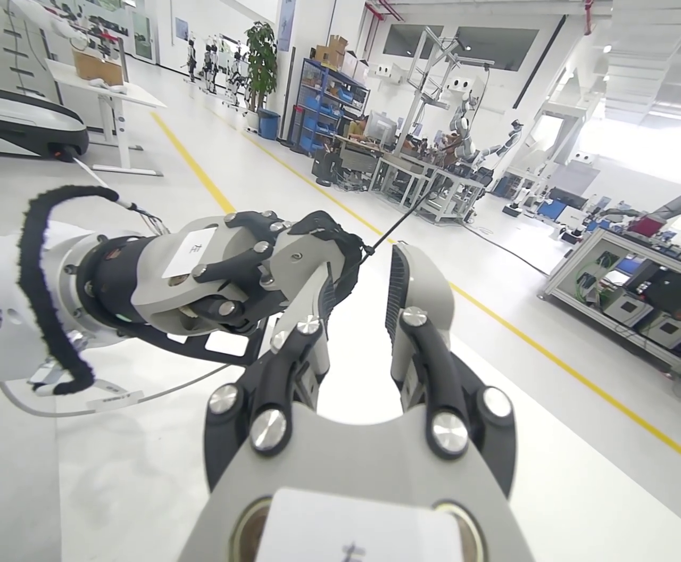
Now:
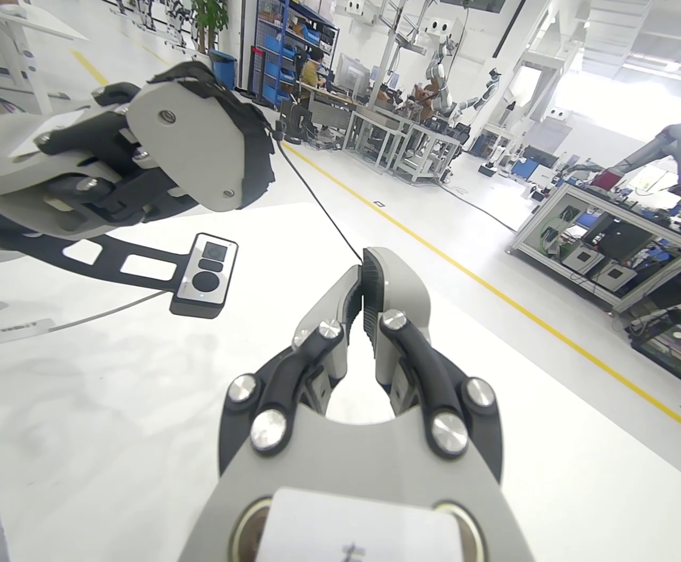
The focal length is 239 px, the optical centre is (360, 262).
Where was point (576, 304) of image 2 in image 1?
[625, 360]
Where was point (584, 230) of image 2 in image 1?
[626, 276]
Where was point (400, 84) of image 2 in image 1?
[424, 133]
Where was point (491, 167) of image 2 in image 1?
[516, 208]
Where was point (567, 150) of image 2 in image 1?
[597, 193]
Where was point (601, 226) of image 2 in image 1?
[645, 274]
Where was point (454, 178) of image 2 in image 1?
[477, 218]
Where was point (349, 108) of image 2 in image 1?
[377, 155]
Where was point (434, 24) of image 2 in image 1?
[455, 82]
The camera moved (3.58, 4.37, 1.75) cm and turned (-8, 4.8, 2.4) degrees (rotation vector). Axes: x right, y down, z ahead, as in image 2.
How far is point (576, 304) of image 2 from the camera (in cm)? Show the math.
Match in image 1: (625, 360)
Lens distortion: small
Corrected for the turn = (625, 360) rotated by (8, -4.8, -2.4) degrees = (578, 307)
Parallax in y = 307 - 304 = 3 px, too small to triangulate
Depth by eye ≈ 248.6 cm
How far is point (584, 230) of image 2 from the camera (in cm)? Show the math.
Match in image 1: (626, 276)
Lens distortion: small
Corrected for the turn = (626, 276) rotated by (8, -4.8, -2.4) degrees = (586, 233)
Parallax in y = 233 - 230 = 3 px, too small to triangulate
Depth by eye ≈ 283.0 cm
